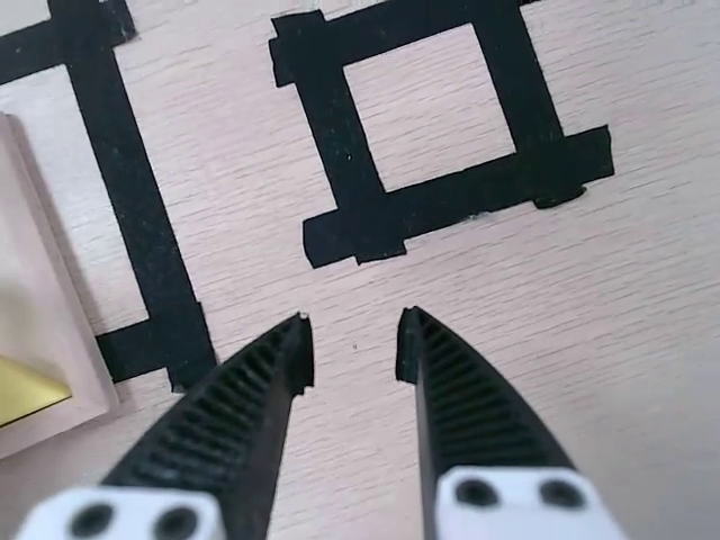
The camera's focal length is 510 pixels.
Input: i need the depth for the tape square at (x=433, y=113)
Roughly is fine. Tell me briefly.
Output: I'd estimate 189 mm.
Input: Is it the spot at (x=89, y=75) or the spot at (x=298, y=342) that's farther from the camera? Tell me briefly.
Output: It would be the spot at (x=89, y=75).
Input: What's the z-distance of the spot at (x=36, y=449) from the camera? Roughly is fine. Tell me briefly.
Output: Estimated at 189 mm.
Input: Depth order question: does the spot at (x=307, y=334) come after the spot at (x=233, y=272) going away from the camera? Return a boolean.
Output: False
